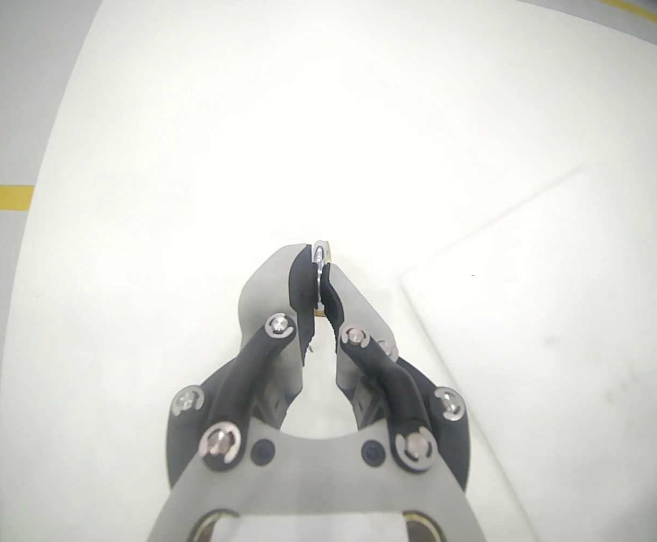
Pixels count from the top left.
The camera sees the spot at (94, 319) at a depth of 0.163 m.
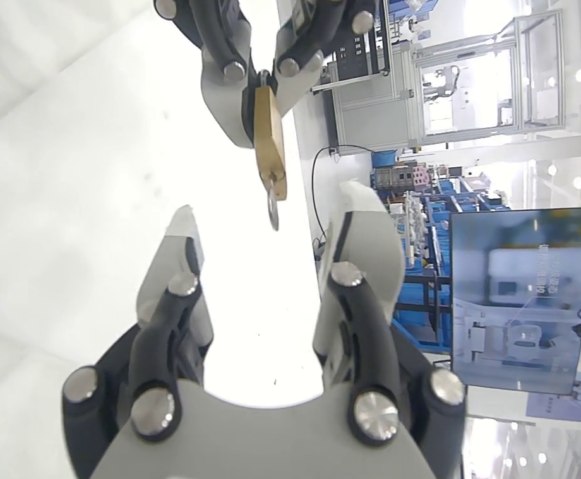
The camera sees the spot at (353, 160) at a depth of 4.443 m.
